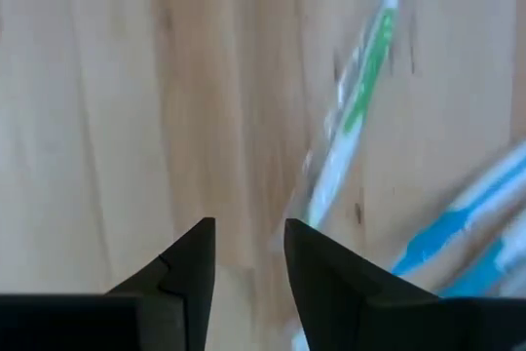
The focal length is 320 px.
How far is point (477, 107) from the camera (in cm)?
15.0
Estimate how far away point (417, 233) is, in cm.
16.3
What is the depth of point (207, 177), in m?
0.172
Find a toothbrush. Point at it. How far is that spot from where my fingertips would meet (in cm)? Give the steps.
Where the fingertips would meet: pixel (250, 230), depth ≈ 10.9 cm
Toothbrush: pixel (485, 198), depth ≈ 15.6 cm
Forward = object depth − fingertip depth = 15.6 − 10.9 = 4.7 cm
Right of the fingertips ≈ 12.1 cm
Down from the fingertips ≈ -0.7 cm
Distance = √(forward² + right² + down²) = √(4.7² + 12.1² + (-0.7)²) = 13.0 cm
